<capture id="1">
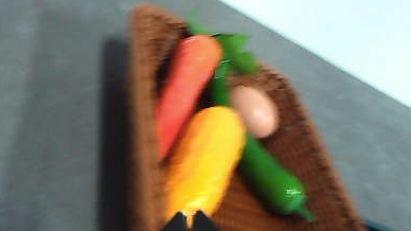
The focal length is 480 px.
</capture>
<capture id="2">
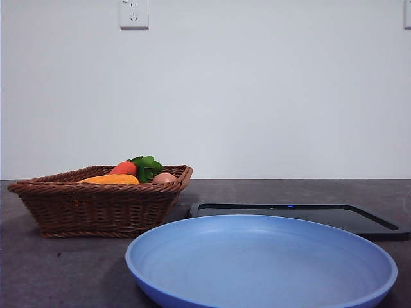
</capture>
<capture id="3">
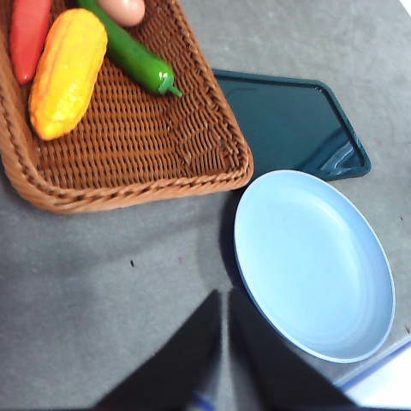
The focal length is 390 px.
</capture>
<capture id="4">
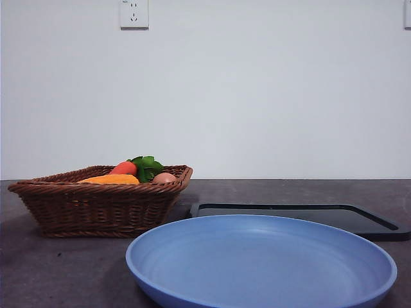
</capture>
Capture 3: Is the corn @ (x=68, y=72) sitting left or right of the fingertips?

Left

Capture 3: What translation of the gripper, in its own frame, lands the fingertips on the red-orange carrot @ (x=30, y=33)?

Left: 16.4 cm, up: 9.2 cm, forward: 25.0 cm

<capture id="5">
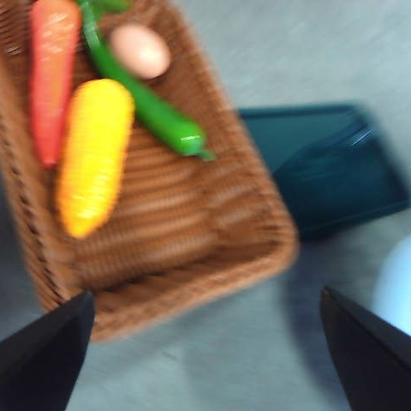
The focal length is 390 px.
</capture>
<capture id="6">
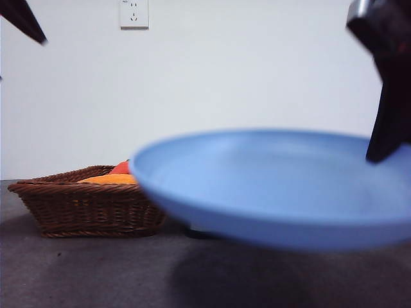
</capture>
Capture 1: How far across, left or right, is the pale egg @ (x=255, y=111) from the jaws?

Right: 6.1 cm

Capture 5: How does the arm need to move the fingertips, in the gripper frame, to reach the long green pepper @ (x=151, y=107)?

Left: 5.2 cm, up: 3.1 cm, forward: 25.7 cm

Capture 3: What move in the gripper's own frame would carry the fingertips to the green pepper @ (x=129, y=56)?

Left: 9.3 cm, up: 7.5 cm, forward: 29.7 cm

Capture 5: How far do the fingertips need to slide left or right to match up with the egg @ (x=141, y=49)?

Left: 6.5 cm

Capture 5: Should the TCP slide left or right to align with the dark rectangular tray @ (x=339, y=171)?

Right

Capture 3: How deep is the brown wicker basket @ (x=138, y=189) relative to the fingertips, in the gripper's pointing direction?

Approx. 15.7 cm

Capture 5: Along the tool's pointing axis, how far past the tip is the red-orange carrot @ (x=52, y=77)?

Approx. 22.2 cm

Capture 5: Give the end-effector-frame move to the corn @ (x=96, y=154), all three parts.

Left: 8.4 cm, up: 0.6 cm, forward: 17.8 cm

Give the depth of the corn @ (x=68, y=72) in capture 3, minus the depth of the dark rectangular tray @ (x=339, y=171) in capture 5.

-17.4 cm

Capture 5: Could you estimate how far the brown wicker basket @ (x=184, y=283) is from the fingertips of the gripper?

Approx. 15.4 cm

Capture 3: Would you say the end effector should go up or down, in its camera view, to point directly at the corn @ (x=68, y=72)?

Up

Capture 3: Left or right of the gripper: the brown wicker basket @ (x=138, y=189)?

Left

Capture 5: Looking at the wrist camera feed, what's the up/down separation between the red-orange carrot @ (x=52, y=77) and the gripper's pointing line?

Up: 5.8 cm

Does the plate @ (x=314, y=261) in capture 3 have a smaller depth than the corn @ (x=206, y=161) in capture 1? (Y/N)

N

